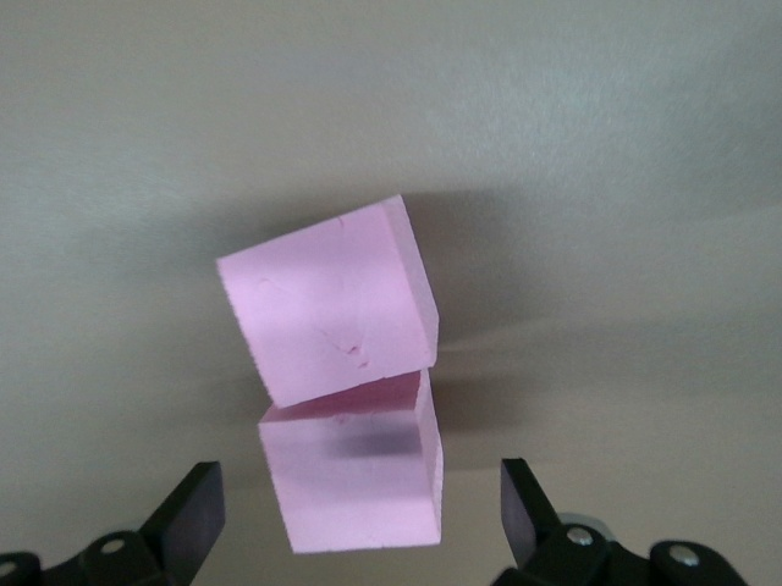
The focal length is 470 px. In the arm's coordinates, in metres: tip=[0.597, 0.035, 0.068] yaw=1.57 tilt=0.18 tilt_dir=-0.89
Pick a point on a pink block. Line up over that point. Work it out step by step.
Pink block: pixel (332, 299)
Where the gripper would land: (370, 442)
Gap right in the picture ≈ -0.012 m
Gap up in the picture ≈ 0.056 m
Picture right, in the arm's axes = (cos(yaw), sin(yaw)) = (cos(1.57), sin(1.57)) = (0.001, 1.000)
Picture up, in the arm's axes = (-sin(yaw), cos(yaw)) = (-1.000, 0.001)
Move = gap right * picture right + gap up * picture up = -0.012 * (0.001, 1.000) + 0.056 * (-1.000, 0.001) = (-0.056, -0.012) m
New position = tip + move = (0.597, 0.035) + (-0.056, -0.012) = (0.541, 0.023) m
Length of the move = sqrt((-0.056)^2 + (-0.012)^2) = 0.057 m
Lined up already (within 0.02 m)? 0.057 >= 0.02, so no
